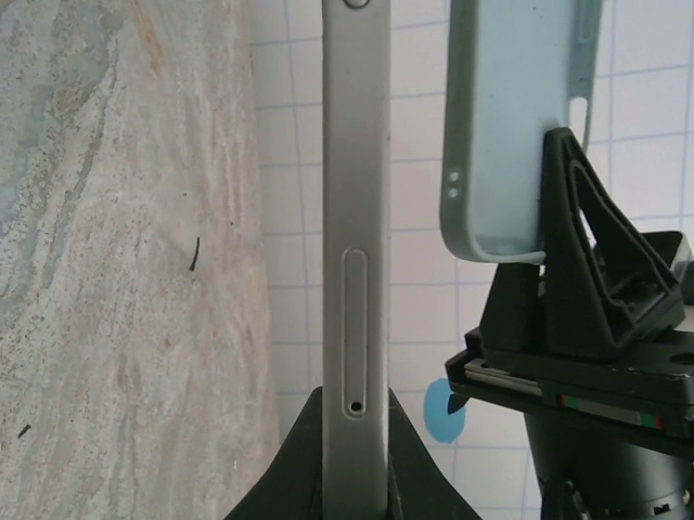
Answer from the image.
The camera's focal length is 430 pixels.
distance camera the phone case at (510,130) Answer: Approximately 13.0 cm
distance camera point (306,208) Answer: Approximately 49.9 cm
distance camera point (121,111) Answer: Approximately 21.8 cm
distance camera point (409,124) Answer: Approximately 47.1 cm
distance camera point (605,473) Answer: Approximately 14.8 cm
